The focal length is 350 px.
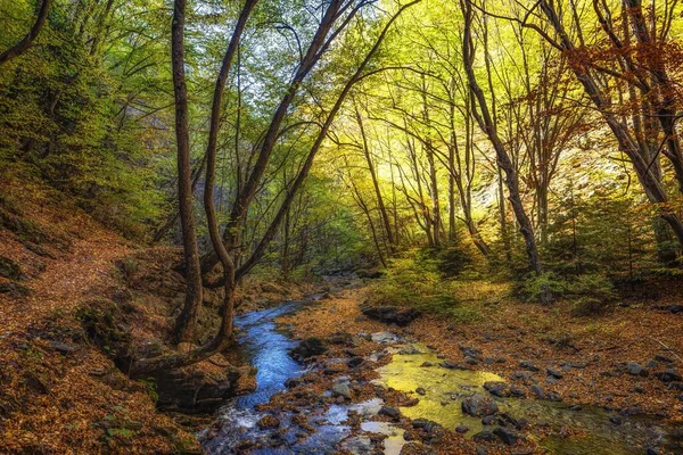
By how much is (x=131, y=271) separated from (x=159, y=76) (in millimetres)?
10688

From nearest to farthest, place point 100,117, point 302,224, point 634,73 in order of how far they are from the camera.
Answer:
point 634,73, point 100,117, point 302,224

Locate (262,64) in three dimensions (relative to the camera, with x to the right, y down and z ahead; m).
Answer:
(-3.17, -6.55, 13.84)

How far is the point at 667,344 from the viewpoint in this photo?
696 centimetres

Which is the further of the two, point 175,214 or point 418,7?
point 175,214

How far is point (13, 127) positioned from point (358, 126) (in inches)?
615

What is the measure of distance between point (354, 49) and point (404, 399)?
37.2ft

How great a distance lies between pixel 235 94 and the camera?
14.6 meters

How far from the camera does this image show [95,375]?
187 inches

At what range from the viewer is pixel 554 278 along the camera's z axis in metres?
11.1

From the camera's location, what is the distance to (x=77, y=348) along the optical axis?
5.08 metres

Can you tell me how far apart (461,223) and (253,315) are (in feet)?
50.5

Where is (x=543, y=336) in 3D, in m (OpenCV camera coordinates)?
(5.10, 2.75, 8.72)

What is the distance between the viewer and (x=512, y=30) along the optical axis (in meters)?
14.5

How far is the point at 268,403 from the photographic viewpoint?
6.59 meters

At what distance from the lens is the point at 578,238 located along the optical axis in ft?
34.4

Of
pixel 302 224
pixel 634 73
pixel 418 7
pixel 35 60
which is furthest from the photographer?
pixel 302 224

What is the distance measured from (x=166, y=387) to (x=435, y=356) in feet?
19.7

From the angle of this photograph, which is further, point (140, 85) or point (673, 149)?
point (140, 85)

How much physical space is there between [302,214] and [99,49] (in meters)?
16.7

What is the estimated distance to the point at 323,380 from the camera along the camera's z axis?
24.8ft

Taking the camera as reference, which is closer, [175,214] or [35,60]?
[35,60]

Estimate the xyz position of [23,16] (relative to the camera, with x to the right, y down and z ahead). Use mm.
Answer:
(-9087, -6031, 9859)
